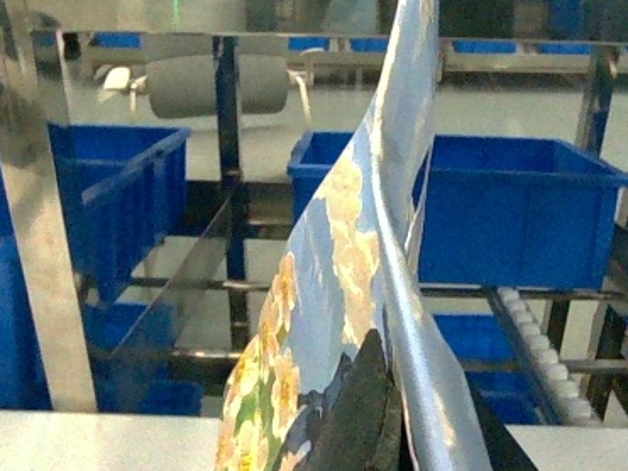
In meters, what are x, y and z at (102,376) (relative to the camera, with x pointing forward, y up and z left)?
(0.567, -0.115, 0.171)

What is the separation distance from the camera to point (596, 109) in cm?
107.7

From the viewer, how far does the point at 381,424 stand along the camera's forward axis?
76 millimetres

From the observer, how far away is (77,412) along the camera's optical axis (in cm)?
56.2

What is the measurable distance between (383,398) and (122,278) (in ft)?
2.834

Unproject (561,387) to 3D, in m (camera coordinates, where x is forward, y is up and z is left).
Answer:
(0.712, -0.159, -0.261)

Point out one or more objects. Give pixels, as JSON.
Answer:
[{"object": "flower gift bag", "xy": [263, 405]}]

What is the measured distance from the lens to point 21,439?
54.5 cm

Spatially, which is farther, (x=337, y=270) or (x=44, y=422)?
(x=44, y=422)

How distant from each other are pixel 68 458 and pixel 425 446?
1.694ft

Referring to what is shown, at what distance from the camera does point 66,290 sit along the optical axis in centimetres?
50.3

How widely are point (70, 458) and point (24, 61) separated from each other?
0.297m

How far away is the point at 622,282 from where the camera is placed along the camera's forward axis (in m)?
1.005

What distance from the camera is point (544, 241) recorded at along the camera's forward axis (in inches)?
36.02

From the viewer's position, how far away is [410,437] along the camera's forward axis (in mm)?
80

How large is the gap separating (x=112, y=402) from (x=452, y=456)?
56.3cm
